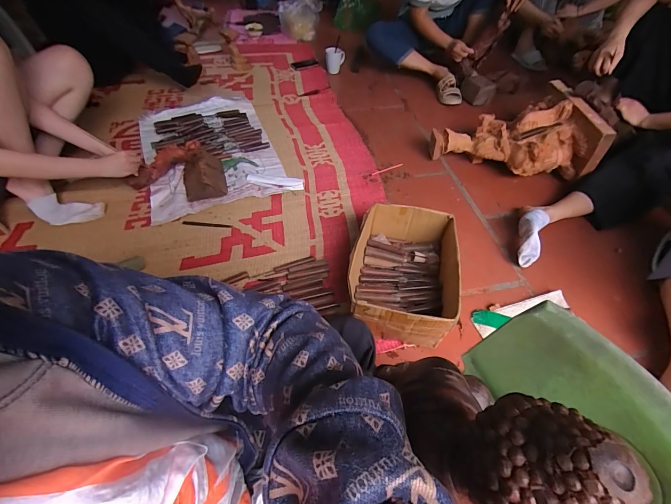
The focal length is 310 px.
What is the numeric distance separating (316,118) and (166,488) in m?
1.325

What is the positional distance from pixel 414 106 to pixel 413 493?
1657 millimetres

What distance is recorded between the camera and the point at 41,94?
0.868 meters

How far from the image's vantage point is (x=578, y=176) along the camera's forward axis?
41.63 inches

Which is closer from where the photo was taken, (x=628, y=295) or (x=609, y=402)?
(x=609, y=402)

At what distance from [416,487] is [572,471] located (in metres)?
0.050

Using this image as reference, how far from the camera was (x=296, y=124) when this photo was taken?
4.267 feet

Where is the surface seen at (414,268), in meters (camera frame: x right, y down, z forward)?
(0.218, 0.045, 0.867)

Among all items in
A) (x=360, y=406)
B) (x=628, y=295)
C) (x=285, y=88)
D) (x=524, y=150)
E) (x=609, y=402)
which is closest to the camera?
(x=360, y=406)

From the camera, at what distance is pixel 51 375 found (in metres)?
0.144

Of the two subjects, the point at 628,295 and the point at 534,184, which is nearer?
the point at 628,295

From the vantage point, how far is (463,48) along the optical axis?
1.340 meters

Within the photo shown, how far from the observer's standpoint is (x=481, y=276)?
89.4cm

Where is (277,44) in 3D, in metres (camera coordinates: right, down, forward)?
(-0.306, -1.086, 1.640)

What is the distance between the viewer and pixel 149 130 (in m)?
1.196

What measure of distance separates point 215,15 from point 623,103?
192.3 cm

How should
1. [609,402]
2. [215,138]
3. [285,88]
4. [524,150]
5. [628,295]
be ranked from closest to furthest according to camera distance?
[609,402], [628,295], [524,150], [215,138], [285,88]

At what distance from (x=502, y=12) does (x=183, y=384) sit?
1668 mm

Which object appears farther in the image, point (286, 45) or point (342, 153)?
point (286, 45)

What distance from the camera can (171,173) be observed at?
1.077 metres

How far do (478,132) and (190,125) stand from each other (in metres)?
1.115

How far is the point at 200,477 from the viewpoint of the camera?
0.207 metres

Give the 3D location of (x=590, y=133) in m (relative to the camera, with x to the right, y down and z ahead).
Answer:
(0.801, -0.371, 0.983)
